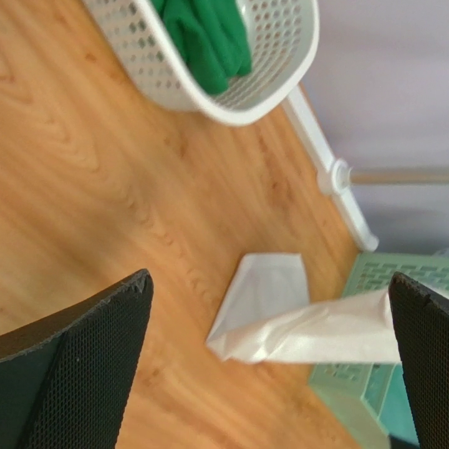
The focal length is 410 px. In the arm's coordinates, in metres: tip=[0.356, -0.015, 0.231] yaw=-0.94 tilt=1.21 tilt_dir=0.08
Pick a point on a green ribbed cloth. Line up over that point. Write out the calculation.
Green ribbed cloth: at (204, 24)
Going straight down, the gripper lands at: (11, 262)
Error right in the picture: about 0.114 m
Error up in the picture: about 0.202 m
Picture right, in the arm's axes = (cos(yaw), sin(yaw)) = (cos(-0.94), sin(-0.94)) = (0.590, -0.808)
Picture up, in the arm's axes = (-sin(yaw), cos(yaw)) = (0.808, 0.590)
Move = error right * picture right + error up * picture up = 0.114 * (0.590, -0.808) + 0.202 * (0.808, 0.590) = (0.230, 0.027) m
Goal = tip + move = (0.356, -0.015) + (0.230, 0.027) = (0.586, 0.012) m
Distance to move = sqrt(0.230^2 + 0.027^2) = 0.232 m
Lined up already (within 0.02 m)? 0.232 >= 0.02, so no
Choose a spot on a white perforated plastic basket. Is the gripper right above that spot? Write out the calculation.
White perforated plastic basket: at (281, 20)
Going straight down, the gripper lands at: (11, 262)
Error right in the picture: about 0.238 m
Error up in the picture: about 0.265 m
Picture right, in the arm's axes = (cos(yaw), sin(yaw)) = (cos(-0.94), sin(-0.94)) = (0.590, -0.808)
Picture up, in the arm's axes = (-sin(yaw), cos(yaw)) = (0.808, 0.590)
Move = error right * picture right + error up * picture up = 0.238 * (0.590, -0.808) + 0.265 * (0.808, 0.590) = (0.355, -0.036) m
Goal = tip + move = (0.356, -0.015) + (0.355, -0.036) = (0.711, -0.051) m
Distance to move = sqrt(0.355^2 + (-0.036)^2) = 0.357 m
Lined up (within 0.02 m)? 0.357 >= 0.02, so no
